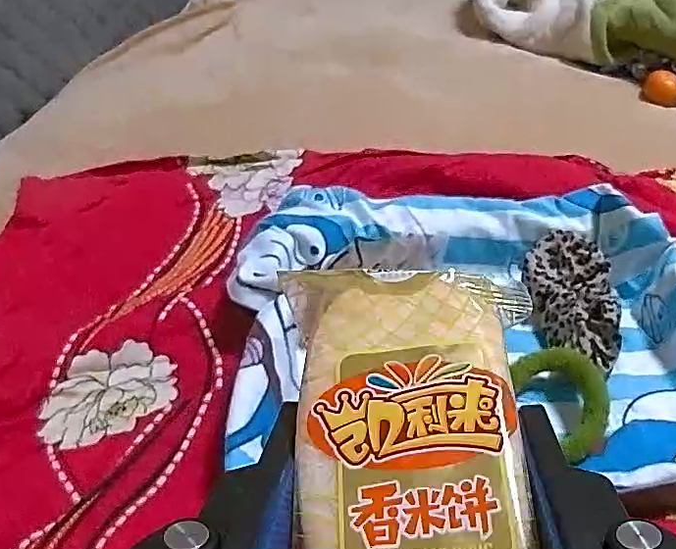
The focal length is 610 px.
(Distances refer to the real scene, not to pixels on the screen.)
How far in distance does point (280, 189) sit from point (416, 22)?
0.718m

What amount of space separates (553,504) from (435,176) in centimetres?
48.6

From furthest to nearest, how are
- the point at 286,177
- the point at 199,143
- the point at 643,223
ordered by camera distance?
the point at 199,143, the point at 286,177, the point at 643,223

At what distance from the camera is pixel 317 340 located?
4.59 inches

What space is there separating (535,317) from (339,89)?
493mm

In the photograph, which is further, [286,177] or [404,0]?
[404,0]

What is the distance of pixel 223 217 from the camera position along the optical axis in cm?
52.5

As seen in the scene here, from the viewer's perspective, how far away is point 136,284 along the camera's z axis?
1.497 ft

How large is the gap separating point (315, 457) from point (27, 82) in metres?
0.933

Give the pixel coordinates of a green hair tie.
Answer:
(584, 379)

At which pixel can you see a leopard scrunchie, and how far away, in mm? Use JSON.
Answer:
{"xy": [572, 293], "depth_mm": 399}

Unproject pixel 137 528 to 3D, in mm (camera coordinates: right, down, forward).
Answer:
(-112, 137, 298)

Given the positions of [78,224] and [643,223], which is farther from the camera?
[78,224]

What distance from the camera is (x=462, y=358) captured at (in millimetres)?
107

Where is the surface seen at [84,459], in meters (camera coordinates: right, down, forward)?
(-0.152, 0.108, 0.327)

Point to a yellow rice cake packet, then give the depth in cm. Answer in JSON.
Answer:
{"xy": [415, 474], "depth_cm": 9.5}

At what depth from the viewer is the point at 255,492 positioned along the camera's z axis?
0.306 ft

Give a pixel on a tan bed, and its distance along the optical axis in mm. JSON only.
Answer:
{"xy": [332, 63], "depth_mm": 895}

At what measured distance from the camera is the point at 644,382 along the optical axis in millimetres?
375

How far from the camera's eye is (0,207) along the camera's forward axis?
585 millimetres

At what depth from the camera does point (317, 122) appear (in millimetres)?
715

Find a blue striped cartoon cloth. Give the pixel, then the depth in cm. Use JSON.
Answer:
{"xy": [675, 357], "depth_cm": 37.8}
